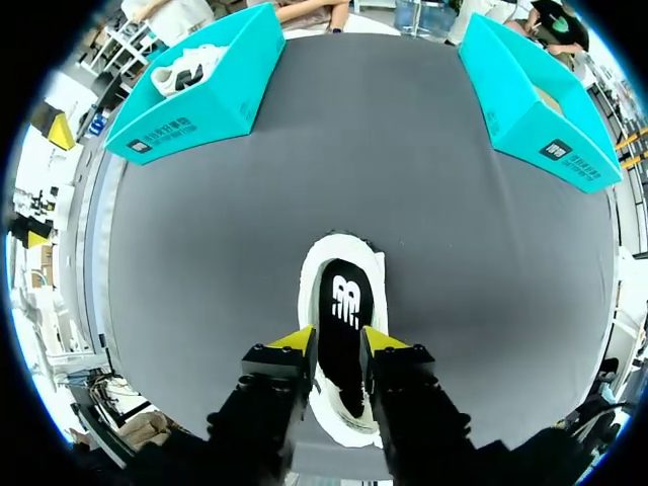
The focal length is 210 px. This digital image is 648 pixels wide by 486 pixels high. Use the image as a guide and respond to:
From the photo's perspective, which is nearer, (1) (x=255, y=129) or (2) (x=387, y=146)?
(2) (x=387, y=146)

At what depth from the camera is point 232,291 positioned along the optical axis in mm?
277

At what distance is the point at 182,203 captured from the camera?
0.975ft

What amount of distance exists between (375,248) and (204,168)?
1.038 ft

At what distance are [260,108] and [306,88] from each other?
0.09 meters

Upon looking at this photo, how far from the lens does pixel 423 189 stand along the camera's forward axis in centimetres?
26.3

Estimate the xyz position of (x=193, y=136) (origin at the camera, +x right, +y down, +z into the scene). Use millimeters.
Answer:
(-257, -199, 269)

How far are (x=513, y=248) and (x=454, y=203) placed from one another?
0.412 ft

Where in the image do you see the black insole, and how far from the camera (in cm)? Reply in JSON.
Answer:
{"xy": [344, 305], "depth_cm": 21.7}

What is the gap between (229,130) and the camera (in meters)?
0.27

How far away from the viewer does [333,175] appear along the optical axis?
0.28 metres

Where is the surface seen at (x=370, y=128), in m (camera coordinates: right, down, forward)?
(0.044, -0.178, 0.275)

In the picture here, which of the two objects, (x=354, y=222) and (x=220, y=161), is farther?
(x=220, y=161)

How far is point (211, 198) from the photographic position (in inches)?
11.45

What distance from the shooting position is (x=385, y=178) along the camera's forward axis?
268mm

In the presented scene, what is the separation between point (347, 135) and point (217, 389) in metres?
0.47

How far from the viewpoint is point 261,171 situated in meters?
0.28
